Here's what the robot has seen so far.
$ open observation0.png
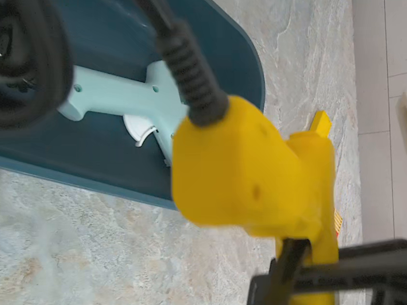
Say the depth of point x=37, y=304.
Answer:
I'd estimate 25.6 centimeters.
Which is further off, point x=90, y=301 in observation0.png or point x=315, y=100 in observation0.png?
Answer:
My answer is point x=315, y=100 in observation0.png.
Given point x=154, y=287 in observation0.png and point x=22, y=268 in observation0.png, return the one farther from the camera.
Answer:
The farther one is point x=154, y=287 in observation0.png.
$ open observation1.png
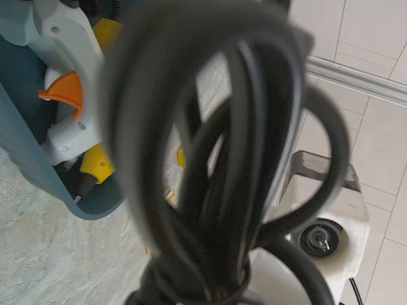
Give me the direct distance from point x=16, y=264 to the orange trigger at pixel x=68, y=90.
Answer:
Straight line: 17.5 centimeters.
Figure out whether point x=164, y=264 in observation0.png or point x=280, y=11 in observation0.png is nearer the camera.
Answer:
The closer one is point x=164, y=264 in observation0.png.
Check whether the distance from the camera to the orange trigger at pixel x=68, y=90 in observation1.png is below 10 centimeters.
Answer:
No
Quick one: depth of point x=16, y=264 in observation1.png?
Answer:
34.9 centimeters or so.
